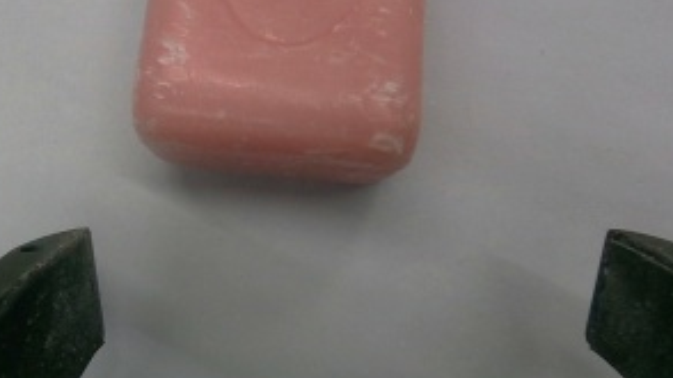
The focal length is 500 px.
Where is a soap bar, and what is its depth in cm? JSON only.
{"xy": [278, 83], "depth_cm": 8.5}
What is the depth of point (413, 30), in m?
0.089
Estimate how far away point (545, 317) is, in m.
0.107
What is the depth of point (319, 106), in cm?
8.4
